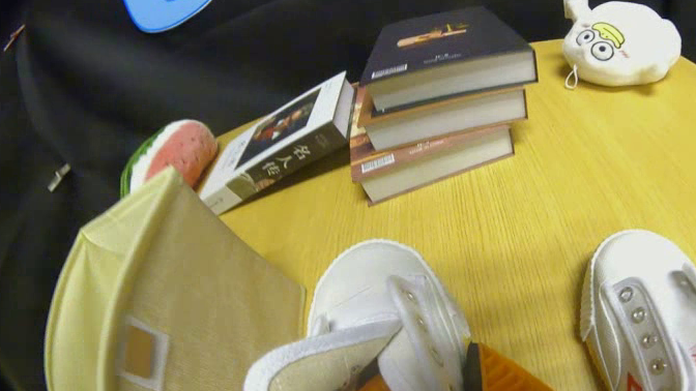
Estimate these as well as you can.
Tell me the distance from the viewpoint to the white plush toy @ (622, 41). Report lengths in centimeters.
27.2 centimeters
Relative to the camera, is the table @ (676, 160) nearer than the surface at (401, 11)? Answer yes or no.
yes
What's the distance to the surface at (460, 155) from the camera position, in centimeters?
31.9 centimeters
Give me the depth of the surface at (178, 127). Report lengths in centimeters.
60.4 centimeters
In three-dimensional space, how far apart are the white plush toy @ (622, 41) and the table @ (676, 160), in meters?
0.196 meters
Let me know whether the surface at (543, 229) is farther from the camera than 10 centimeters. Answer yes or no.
yes
